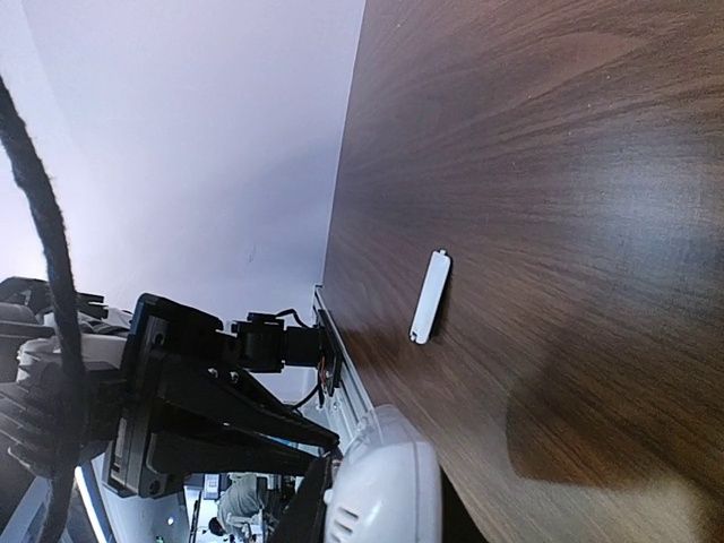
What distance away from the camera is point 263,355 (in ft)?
1.757

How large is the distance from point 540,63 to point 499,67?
0.131 ft

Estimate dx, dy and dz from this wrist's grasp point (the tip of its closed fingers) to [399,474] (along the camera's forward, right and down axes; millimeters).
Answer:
(-28, 4, -17)

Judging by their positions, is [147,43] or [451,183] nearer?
[451,183]

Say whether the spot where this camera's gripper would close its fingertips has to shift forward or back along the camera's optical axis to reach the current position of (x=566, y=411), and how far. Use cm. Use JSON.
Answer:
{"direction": "forward", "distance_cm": 3.6}

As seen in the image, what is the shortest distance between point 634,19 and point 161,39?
2.667ft

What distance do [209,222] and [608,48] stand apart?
0.719 metres

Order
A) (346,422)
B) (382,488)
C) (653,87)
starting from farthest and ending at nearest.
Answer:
1. (346,422)
2. (653,87)
3. (382,488)

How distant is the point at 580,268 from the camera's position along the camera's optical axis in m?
0.131

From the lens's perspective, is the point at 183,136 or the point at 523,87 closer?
the point at 523,87

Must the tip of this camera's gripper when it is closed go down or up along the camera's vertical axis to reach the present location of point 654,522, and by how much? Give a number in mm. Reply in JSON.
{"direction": "down", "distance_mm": 24}

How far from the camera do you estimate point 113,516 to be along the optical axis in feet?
10.560

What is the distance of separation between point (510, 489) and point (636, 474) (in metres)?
0.072

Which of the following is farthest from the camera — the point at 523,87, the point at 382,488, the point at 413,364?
the point at 413,364

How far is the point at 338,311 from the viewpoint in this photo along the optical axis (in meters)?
0.554

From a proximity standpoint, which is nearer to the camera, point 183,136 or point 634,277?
point 634,277

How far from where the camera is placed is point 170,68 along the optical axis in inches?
24.48

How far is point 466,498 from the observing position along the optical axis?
18.3 centimetres

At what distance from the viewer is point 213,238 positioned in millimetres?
716

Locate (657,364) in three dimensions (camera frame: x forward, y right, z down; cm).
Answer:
(9.2, 9.0, 2.9)

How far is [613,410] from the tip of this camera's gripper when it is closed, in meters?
0.084

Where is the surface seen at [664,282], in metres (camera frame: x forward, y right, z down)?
(0.094, 0.092, 0.004)

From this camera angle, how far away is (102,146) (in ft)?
2.044

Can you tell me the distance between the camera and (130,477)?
0.427 feet

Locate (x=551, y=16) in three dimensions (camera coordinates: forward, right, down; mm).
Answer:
(144, 90, -123)

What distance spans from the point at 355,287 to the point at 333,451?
32.7cm

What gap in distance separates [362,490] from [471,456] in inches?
5.87
